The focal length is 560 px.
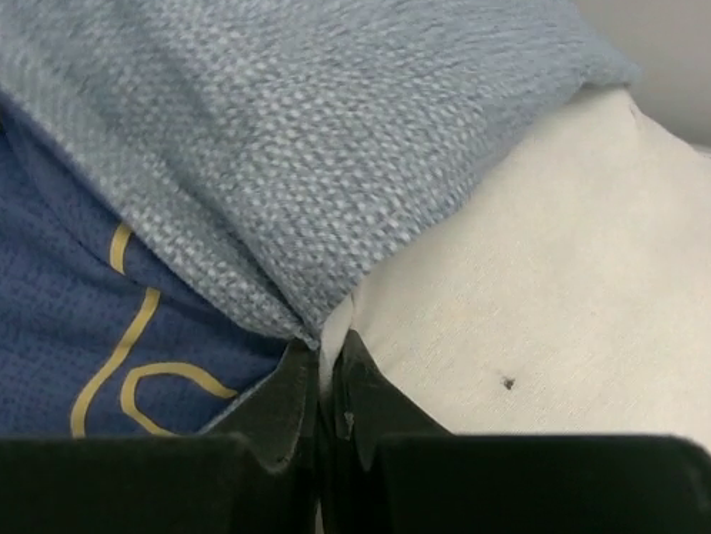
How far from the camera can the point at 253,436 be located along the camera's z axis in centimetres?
7.9

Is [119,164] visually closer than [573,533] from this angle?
No

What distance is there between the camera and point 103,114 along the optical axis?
13.1 cm

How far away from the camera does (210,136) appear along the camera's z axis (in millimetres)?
125

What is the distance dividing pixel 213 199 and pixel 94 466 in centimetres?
9.7

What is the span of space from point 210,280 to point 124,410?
45mm

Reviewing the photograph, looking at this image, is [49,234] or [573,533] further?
[49,234]

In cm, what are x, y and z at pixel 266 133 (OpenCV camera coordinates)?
(-2.0, -3.0, 12.4)

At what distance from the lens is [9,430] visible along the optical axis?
0.144m

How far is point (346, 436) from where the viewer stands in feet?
0.266

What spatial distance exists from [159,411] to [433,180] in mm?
88

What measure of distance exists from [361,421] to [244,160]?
0.065 meters

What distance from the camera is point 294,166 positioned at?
122 mm

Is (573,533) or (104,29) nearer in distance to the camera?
(573,533)

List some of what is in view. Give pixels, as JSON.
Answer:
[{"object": "pillow", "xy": [557, 297]}]

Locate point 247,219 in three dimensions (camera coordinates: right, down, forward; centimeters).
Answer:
(-2.3, -1.0, 12.1)

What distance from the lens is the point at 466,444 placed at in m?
0.034

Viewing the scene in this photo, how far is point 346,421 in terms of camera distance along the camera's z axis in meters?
0.087
